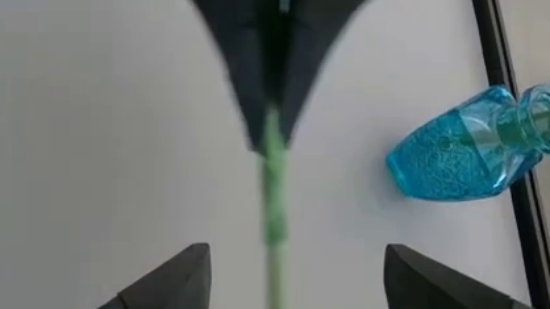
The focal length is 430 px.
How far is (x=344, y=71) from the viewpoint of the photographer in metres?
0.376

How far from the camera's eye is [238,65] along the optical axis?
0.435 ft

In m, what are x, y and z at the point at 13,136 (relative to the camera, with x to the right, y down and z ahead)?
(-0.156, -0.011, 0.249)

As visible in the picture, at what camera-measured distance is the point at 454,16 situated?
464 mm

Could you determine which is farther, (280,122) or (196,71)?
(196,71)

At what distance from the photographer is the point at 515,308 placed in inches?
2.81

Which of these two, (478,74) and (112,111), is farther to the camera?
(478,74)

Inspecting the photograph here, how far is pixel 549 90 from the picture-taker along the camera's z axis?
0.927 feet

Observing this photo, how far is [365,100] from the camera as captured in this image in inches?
14.89

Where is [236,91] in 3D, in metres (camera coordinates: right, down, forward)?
(-0.013, -0.020, 0.139)

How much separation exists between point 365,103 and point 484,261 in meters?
0.183

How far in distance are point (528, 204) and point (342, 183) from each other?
0.208 m

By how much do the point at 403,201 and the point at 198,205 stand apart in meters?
0.181

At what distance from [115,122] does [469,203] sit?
31.8cm

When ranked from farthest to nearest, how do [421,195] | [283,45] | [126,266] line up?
[421,195] > [126,266] > [283,45]

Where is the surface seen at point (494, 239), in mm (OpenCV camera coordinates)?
(206, 81, 402)

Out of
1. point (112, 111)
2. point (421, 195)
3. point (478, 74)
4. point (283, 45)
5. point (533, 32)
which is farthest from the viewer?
point (533, 32)

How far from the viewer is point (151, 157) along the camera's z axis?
0.282 meters

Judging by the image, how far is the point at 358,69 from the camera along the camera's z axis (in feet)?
1.263

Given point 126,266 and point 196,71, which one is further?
point 196,71

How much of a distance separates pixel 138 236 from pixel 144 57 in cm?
12.5

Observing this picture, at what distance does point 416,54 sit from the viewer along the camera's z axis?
0.423 metres

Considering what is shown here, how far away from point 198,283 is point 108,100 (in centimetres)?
22.4
